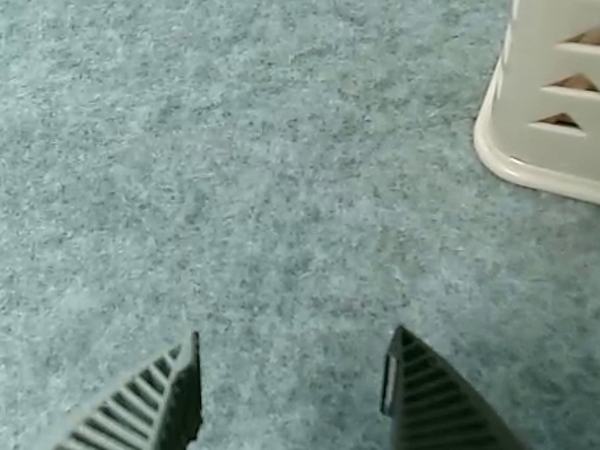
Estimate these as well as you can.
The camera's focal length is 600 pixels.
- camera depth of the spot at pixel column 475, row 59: 18.3 cm
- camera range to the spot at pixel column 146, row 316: 16.4 cm
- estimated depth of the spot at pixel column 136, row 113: 18.6 cm
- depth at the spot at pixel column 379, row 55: 18.6 cm
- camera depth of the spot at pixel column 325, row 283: 16.2 cm
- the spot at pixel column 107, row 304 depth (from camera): 16.6 cm
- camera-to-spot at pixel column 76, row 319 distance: 16.5 cm
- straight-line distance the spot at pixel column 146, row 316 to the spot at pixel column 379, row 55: 10.4 cm
